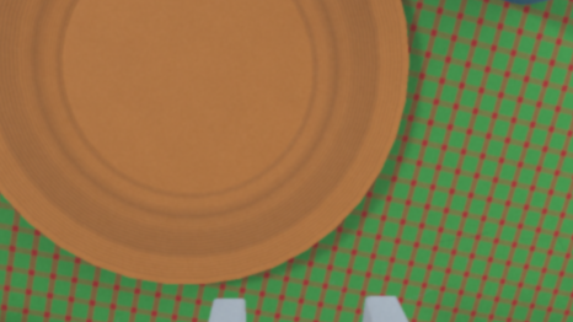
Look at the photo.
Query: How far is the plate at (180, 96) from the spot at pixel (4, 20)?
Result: The distance from the plate at (180, 96) to the spot at pixel (4, 20) is 9.6 centimetres.
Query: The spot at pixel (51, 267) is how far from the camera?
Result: Measured from the camera, the spot at pixel (51, 267) is 25.4 centimetres away.
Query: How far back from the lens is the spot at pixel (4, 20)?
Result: The z-distance from the camera to the spot at pixel (4, 20) is 22.0 centimetres.
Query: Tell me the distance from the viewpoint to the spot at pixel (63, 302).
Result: The spot at pixel (63, 302) appears at a camera distance of 25.8 centimetres.
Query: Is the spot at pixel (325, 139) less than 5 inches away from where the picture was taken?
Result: No
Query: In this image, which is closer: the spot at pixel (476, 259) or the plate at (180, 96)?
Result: For the spot at pixel (476, 259) versus the plate at (180, 96), closer to the camera is the plate at (180, 96).
